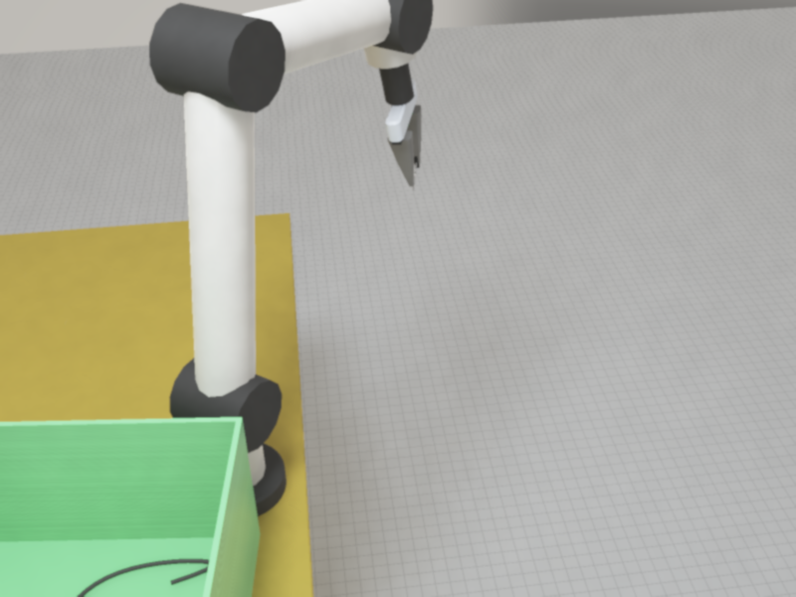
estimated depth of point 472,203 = 3.53 m
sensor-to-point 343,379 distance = 2.71 m
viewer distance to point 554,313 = 2.95 m
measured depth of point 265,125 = 4.13 m
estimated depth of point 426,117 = 4.17 m
